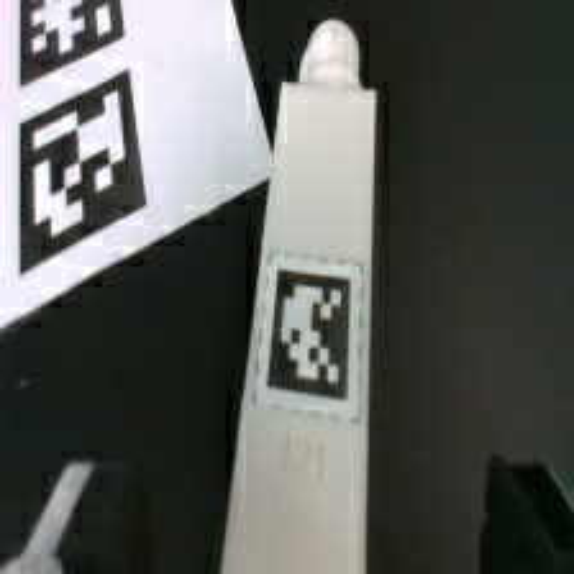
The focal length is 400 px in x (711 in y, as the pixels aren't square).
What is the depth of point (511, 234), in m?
0.145
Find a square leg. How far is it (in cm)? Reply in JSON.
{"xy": [321, 206], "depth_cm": 11.6}
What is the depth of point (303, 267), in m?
0.109
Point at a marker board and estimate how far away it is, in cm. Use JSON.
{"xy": [103, 155], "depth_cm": 16.9}
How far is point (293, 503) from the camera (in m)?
0.090
